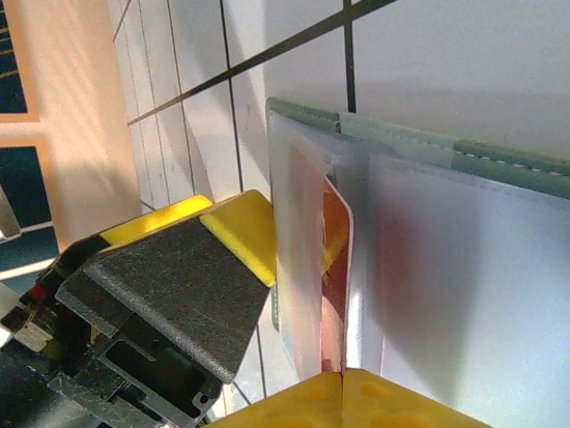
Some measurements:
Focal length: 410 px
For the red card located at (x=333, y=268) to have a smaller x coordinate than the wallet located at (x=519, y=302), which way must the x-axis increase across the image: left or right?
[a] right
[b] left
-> a
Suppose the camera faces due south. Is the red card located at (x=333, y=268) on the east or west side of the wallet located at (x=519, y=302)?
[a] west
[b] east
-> b
